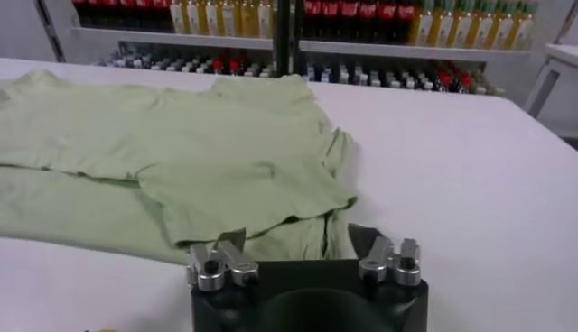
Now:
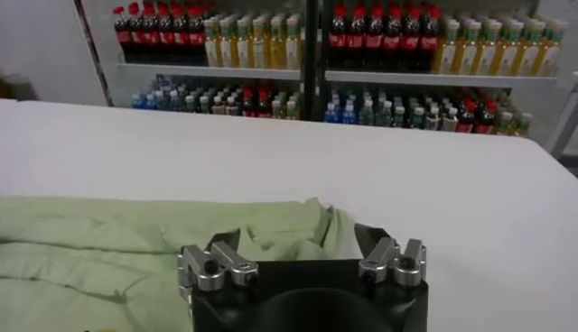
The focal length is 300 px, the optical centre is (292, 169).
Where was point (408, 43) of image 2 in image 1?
[385, 12]
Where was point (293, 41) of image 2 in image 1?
[265, 7]
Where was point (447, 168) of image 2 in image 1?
[422, 122]
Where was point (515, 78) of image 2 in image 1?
[490, 52]
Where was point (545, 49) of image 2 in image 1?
[519, 21]
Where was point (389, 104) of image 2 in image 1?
[365, 77]
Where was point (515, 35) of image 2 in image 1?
[491, 6]
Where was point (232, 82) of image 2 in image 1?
[202, 53]
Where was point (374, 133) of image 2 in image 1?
[346, 91]
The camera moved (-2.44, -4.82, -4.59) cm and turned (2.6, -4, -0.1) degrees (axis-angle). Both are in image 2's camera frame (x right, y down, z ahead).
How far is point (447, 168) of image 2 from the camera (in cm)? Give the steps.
Match in image 1: (422, 122)
Lens distortion: small
Without the rotation = (422, 122) rotated by (-2.6, 4, 0.1) degrees = (447, 135)
Parallax in y = 135 - 168 = -33 px
Pixels from centre = 135 - 169 = -34 px
Depth = (focal length * move down - pixels from centre * move ahead) / parallax = (300 * (-4.82) - (-34) * (-4.59)) / (-33) = (-1446 - 156.06) / (-33) = -1602.06 / (-33) = 48.5 cm
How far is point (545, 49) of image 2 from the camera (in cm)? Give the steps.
Match in image 1: (519, 21)
Lens distortion: small
Without the rotation = (519, 21) rotated by (-2.6, 4, 0.1) degrees = (549, 30)
Parallax in y = 30 - 49 = -19 px
Pixels from centre = 30 - 169 = -139 px
Depth = (focal length * move down - pixels from centre * move ahead) / parallax = (300 * (-4.82) - (-139) * (-4.59)) / (-19) = (-1446 - 638.01) / (-19) = -2084.01 / (-19) = 109.7 cm
